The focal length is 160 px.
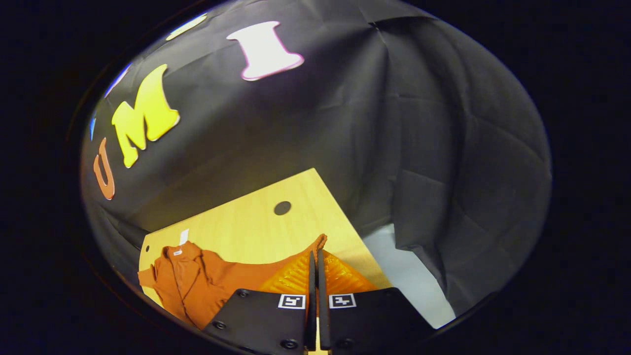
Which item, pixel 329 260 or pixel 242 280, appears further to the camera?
pixel 242 280

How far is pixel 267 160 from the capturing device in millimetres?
506

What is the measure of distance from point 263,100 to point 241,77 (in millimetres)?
113

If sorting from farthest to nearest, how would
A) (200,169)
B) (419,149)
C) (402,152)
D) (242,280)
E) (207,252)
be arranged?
(402,152), (419,149), (200,169), (207,252), (242,280)

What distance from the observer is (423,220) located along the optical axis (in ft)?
2.037

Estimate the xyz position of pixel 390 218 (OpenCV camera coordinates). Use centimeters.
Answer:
(44.8, 25.6, 86.4)

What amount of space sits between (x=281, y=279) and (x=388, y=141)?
0.665 meters

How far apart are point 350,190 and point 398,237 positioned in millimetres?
481

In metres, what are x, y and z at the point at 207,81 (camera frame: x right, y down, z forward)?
(-0.311, -0.326, 0.277)

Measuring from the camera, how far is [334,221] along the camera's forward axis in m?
0.360

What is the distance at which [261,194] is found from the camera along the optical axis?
20.79 inches

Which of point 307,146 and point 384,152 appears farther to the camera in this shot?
point 384,152

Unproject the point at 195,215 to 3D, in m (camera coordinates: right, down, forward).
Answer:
(-0.516, 0.165, 0.515)

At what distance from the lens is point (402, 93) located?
452mm

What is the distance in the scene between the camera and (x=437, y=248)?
21.98 inches

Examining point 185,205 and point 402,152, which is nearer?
point 185,205

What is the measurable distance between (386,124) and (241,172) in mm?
586

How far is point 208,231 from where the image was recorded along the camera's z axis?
0.423 meters

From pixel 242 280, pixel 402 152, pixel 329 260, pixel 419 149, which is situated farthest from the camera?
pixel 402 152

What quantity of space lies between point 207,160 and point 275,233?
13.30 inches

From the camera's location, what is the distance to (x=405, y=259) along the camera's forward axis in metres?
0.715

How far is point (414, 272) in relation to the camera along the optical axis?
0.627m

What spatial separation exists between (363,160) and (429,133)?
0.305m
